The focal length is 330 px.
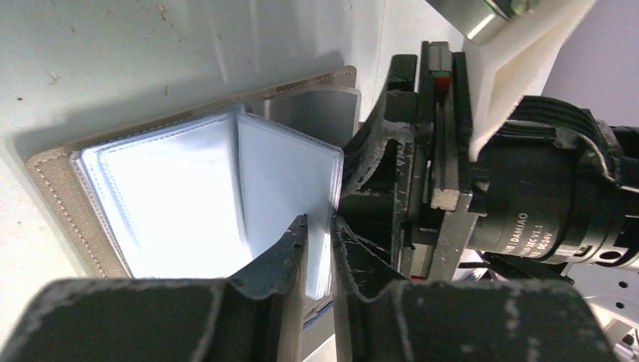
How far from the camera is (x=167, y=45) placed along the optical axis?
124 millimetres

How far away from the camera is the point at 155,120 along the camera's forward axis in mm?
132

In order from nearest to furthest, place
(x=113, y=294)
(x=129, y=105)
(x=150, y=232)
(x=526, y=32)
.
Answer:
(x=113, y=294) < (x=526, y=32) < (x=129, y=105) < (x=150, y=232)

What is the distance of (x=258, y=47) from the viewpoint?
151 millimetres

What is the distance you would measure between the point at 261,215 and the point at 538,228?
0.12 m

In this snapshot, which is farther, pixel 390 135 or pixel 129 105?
pixel 129 105

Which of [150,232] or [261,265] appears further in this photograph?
[150,232]

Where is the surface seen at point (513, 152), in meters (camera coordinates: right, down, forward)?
(0.070, -0.010, 0.117)

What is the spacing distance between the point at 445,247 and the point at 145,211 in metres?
0.12

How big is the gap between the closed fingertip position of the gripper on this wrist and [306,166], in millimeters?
29

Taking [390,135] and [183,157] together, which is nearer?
[390,135]

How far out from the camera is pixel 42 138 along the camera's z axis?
111mm

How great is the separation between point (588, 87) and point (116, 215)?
2.172 feet

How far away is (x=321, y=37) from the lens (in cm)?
17.3

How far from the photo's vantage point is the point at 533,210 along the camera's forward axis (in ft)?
0.37

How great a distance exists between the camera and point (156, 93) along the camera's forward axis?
129 mm

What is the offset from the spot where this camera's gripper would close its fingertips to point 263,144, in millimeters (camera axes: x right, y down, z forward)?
(-25, -36, -4)

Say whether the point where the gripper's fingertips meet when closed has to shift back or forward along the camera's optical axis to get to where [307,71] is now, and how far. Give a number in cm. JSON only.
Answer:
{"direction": "forward", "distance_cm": 2.8}

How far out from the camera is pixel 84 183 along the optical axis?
0.397ft

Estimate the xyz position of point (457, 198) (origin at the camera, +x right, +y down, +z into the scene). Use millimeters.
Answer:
(38, 5, 91)

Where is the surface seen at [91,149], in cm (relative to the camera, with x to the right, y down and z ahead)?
(-8.3, -1.1, 11.6)

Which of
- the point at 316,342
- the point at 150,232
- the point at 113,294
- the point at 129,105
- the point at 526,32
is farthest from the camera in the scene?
the point at 316,342

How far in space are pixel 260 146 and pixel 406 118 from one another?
7.1 cm

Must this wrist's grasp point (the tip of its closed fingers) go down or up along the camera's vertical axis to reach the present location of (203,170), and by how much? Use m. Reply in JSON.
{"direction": "up", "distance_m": 0.024}

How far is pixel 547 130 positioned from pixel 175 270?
17.5cm

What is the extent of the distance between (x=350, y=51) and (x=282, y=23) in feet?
0.17

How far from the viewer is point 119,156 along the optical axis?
12.2 cm
